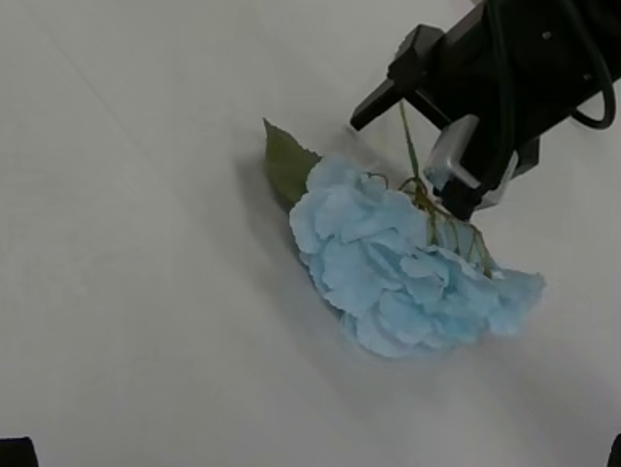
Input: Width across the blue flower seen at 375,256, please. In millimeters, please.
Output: Just about 84 mm.
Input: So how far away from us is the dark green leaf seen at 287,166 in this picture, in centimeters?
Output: 40.8 cm from the camera.
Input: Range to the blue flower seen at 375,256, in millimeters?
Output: The blue flower seen at 375,256 sits about 362 mm away.
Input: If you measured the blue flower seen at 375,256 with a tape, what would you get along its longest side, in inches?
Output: Looks like 5.7 in.
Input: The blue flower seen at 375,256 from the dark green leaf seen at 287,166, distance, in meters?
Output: ~0.086 m
